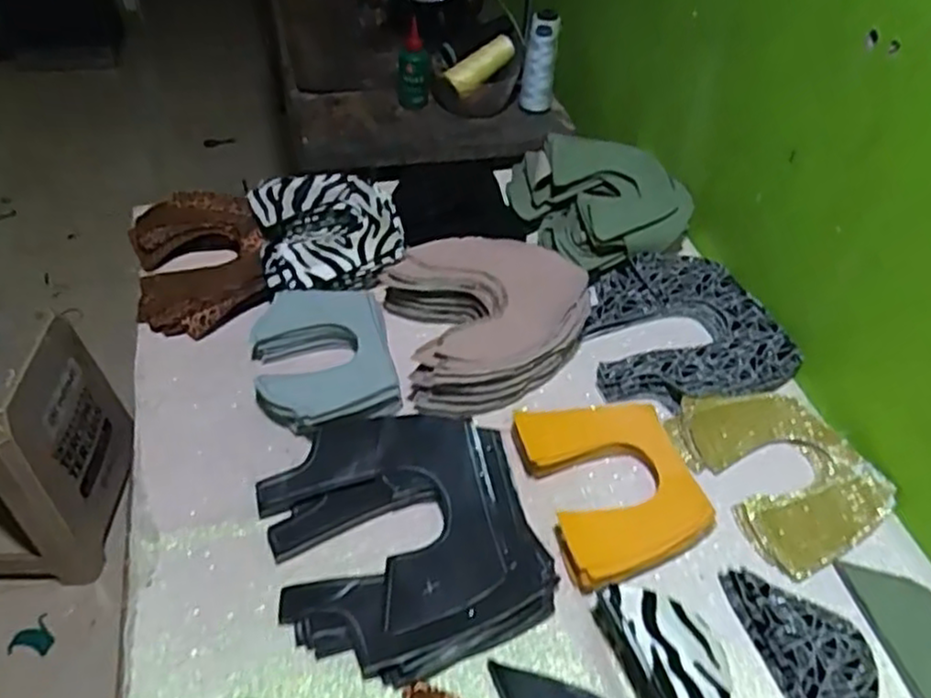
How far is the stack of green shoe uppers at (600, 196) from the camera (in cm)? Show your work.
Opposite edges: (509, 204), (694, 204)
Real size ≈ 20.6 cm
Apparent size = 694 − 509 = 185 px
Focal length ≈ 730 px
Distance from the camera = focal length × real size / apparent size = 730 × 20.6 / 185 = 81.3 cm
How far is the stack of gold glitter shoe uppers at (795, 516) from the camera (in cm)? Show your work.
Opposite edges: (683, 398), (839, 556)
Real size ≈ 18.8 cm
Apparent size = √((839 − 683)² + (556 − 398)²) = 222 px
Distance from the camera = focal length × real size / apparent size = 730 × 18.8 / 222 = 61.8 cm
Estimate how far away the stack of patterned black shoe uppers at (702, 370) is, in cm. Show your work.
Opposite edges: (583, 337), (790, 337)
Real size ≈ 20.3 cm
Apparent size = 790 − 583 = 207 px
Distance from the camera = focal length × real size / apparent size = 730 × 20.3 / 207 = 71.6 cm
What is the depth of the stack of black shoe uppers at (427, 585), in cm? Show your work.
Opposite edges: (273, 557), (551, 557)
Real size ≈ 21.2 cm
Apparent size = 551 − 273 = 278 px
Distance from the camera = focal length × real size / apparent size = 730 × 21.2 / 278 = 55.7 cm
